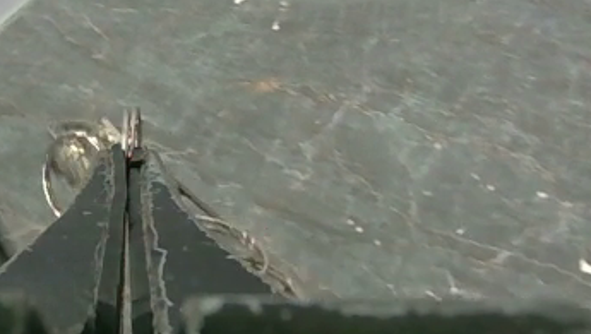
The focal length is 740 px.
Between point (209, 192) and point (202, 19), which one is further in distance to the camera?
point (202, 19)

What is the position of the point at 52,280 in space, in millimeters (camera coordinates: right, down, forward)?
(-28, 13, 82)

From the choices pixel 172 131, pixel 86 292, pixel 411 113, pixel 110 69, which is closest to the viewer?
pixel 86 292

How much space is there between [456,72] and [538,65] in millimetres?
47

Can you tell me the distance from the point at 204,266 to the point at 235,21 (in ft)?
1.666

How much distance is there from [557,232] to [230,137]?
20.7cm

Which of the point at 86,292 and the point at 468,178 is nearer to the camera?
the point at 86,292

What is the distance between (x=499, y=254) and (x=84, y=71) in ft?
1.124

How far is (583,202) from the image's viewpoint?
0.442 metres

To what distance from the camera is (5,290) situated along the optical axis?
3.03 inches

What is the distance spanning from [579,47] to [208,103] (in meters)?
0.242

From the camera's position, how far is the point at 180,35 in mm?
588

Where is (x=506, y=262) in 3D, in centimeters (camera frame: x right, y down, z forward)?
(10.8, 4.9, 43.4)

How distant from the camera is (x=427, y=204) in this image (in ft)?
1.512

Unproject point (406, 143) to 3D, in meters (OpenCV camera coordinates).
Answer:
(0.066, -0.016, 0.486)

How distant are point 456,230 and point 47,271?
383mm

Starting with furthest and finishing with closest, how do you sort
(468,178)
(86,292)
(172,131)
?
(172,131) → (468,178) → (86,292)

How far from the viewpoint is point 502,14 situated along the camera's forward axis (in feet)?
1.713

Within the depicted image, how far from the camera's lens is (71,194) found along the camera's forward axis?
527mm

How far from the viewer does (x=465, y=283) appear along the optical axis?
0.432 m

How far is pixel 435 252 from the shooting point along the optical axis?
1.460ft

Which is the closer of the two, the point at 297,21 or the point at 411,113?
the point at 411,113

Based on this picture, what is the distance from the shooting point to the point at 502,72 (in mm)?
498
